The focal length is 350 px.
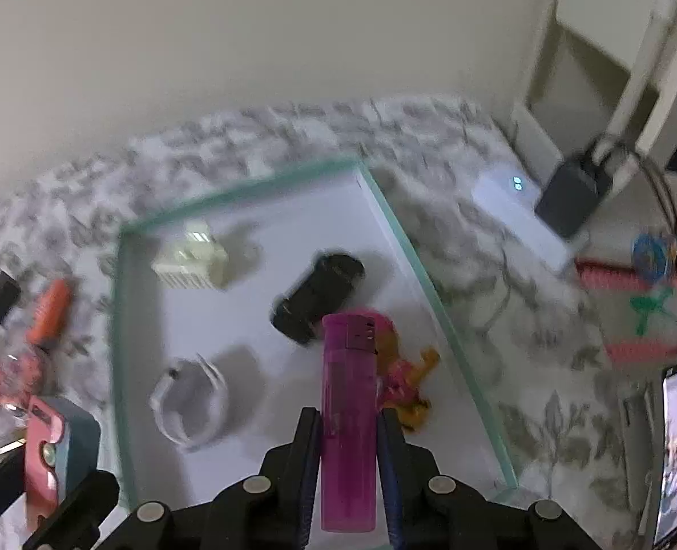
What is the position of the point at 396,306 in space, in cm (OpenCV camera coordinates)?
(4.4, 2.3, 26.2)

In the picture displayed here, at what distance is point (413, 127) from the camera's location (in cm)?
40.3

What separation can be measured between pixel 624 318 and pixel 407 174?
0.271m

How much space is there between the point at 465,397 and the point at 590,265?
8.32 inches

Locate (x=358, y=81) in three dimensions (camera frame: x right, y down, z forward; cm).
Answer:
(2.7, -27.3, 43.9)

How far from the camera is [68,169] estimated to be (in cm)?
42.0

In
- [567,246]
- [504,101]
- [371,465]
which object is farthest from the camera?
[504,101]

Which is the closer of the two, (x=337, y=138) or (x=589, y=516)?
(x=589, y=516)

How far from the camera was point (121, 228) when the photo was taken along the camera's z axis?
0.284 m

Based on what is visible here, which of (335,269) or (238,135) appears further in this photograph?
(238,135)

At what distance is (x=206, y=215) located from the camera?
0.311m

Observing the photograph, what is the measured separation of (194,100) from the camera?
428 millimetres

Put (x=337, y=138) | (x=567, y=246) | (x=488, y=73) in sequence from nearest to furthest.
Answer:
(x=567, y=246) < (x=337, y=138) < (x=488, y=73)

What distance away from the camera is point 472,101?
1.458ft

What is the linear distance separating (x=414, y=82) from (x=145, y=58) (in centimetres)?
37.4

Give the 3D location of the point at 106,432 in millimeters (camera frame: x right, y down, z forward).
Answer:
(-185, 115, 212)

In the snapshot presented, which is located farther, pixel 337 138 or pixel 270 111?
pixel 270 111

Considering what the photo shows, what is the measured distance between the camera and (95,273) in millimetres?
299

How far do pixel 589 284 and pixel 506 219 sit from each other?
0.348ft

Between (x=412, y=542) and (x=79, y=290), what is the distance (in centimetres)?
36.7

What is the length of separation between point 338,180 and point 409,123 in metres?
0.154

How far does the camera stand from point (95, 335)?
0.853ft

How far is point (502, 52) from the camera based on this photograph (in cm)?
39.9
